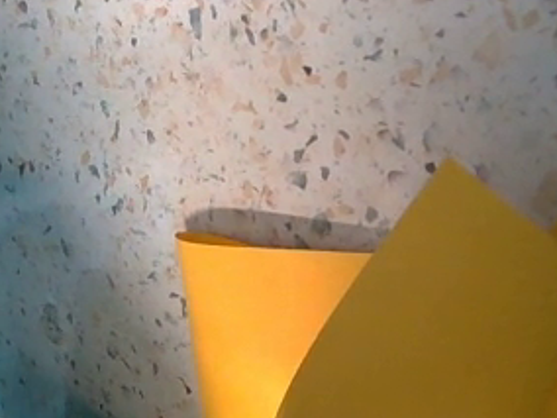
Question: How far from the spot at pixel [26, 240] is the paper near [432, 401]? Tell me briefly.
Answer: Around 0.109 m.

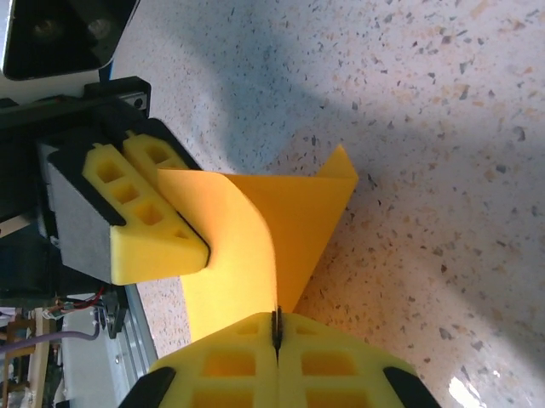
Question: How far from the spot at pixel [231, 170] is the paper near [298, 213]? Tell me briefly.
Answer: Around 0.113 m.

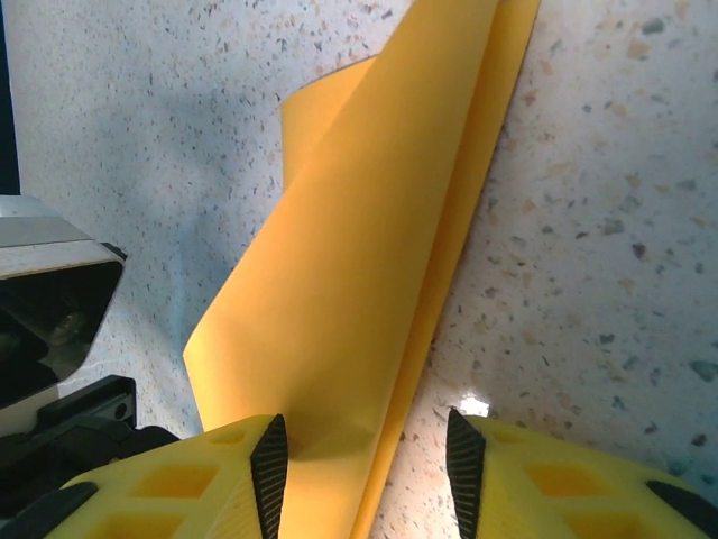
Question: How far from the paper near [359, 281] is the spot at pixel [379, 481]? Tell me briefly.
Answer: Around 0.057 m.

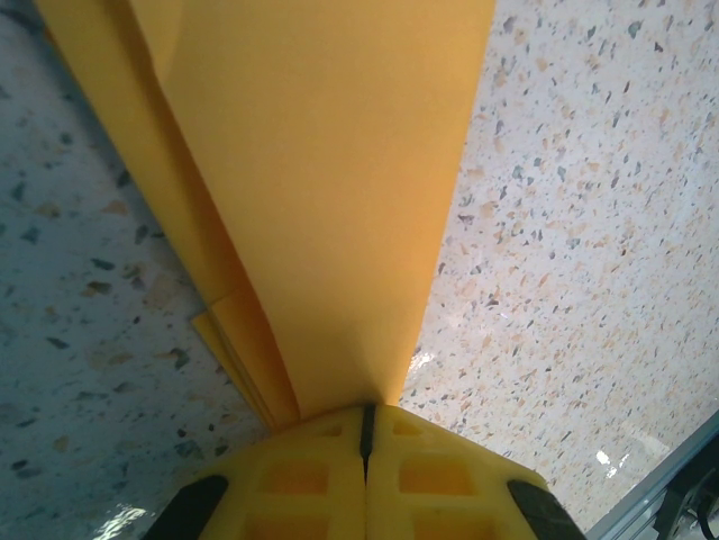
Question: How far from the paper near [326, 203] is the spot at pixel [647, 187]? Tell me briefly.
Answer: Around 0.103 m.

